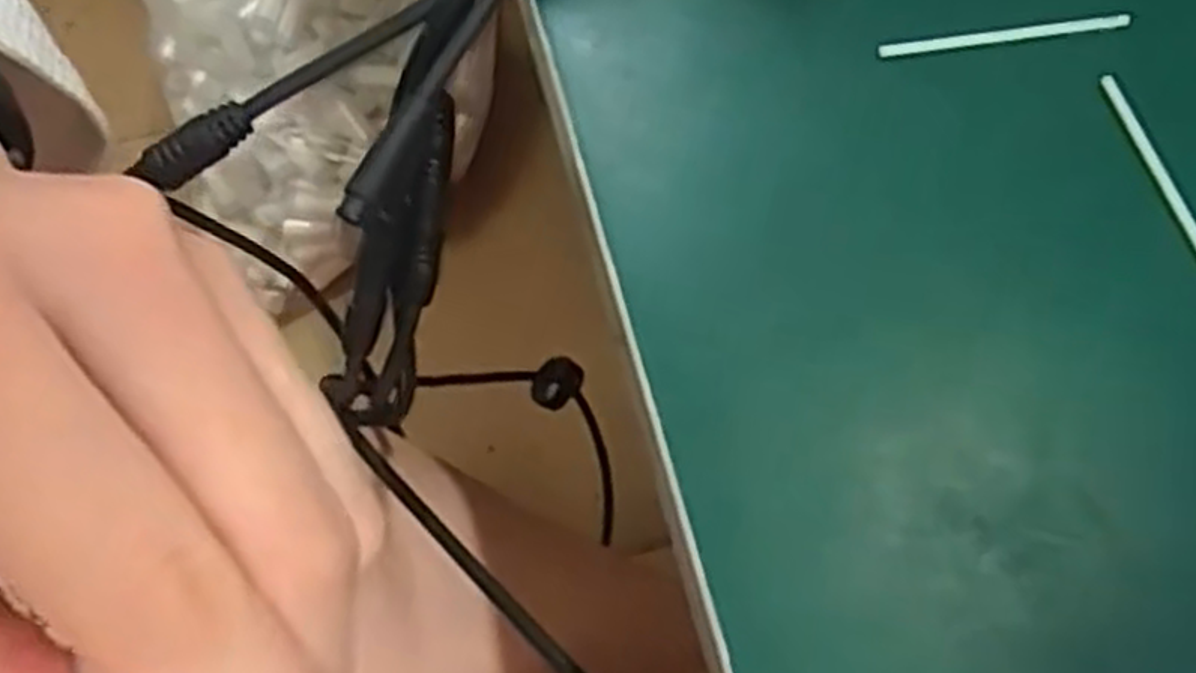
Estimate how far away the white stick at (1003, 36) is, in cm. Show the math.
Opposite edges: (878, 54), (1131, 20)
Physical size ≈ 5.9 cm
Apparent size = √((1131 - 878)² + (54 - 20)²) = 255 px
Focal length ≈ 1090 px
Depth = focal length · physical size / apparent size = 1090 · 5.9 / 255 = 25.2 cm
